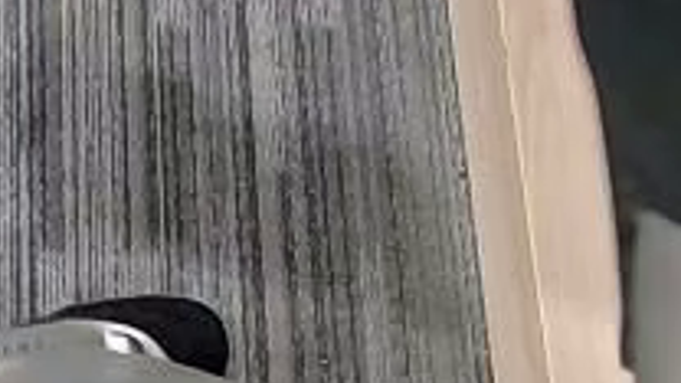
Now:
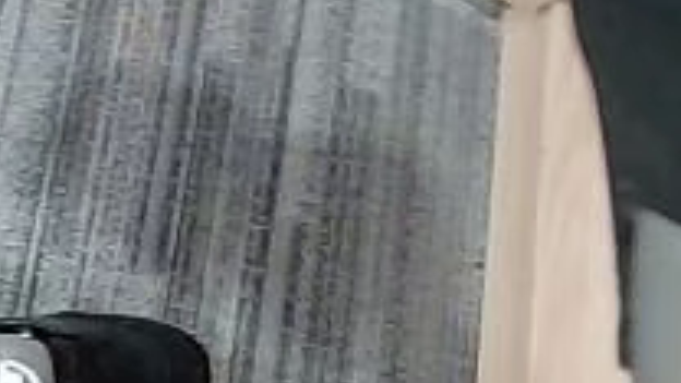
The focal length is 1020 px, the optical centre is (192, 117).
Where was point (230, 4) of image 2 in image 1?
out of view
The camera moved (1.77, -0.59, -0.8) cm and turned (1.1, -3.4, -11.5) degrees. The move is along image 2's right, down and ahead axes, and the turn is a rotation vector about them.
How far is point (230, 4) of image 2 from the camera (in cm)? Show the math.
Same point in image 1: out of view, so can't triangulate
Depth by eye ~ 66.9 cm
